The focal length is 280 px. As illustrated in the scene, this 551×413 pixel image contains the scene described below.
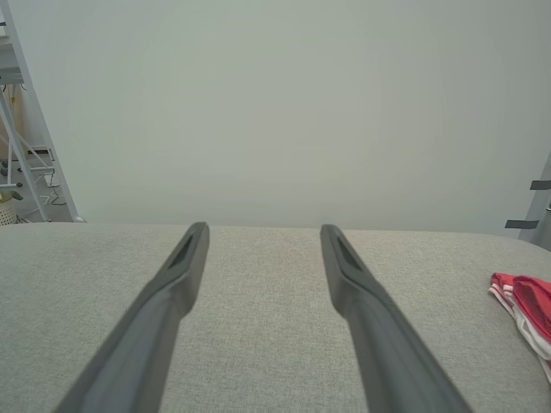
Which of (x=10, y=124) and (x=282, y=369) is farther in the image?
(x=10, y=124)

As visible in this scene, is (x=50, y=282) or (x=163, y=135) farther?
(x=163, y=135)

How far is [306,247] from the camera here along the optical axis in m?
0.427

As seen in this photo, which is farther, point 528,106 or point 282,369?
point 528,106

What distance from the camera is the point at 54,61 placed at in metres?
0.621

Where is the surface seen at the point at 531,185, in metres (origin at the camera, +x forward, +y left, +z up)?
(0.609, -0.536, 0.044)

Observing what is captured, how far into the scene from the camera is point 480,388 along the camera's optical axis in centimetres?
22.9

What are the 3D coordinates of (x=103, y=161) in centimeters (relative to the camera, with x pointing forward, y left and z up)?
(72.6, 46.8, 12.2)

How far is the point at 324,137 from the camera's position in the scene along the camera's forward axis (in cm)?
62.0

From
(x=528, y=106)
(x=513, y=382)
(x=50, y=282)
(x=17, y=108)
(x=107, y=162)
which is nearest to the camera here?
(x=513, y=382)

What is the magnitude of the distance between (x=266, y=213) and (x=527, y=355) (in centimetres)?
54.4

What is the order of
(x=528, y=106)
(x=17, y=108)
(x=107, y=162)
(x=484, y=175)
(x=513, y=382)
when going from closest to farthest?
(x=513, y=382)
(x=528, y=106)
(x=484, y=175)
(x=107, y=162)
(x=17, y=108)

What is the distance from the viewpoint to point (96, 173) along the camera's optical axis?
74.6 cm

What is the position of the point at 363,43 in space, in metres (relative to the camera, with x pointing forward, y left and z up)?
(0.534, -0.165, 0.306)

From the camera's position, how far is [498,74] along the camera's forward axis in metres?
0.527

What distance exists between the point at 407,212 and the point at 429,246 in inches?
10.05

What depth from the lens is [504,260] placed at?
0.400 metres

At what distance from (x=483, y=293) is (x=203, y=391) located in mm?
318

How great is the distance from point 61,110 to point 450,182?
95.5cm

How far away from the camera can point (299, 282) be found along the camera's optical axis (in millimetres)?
342

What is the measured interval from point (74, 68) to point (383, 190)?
782 mm

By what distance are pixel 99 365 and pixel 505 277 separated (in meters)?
0.409

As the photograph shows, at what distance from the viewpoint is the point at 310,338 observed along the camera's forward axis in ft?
0.884
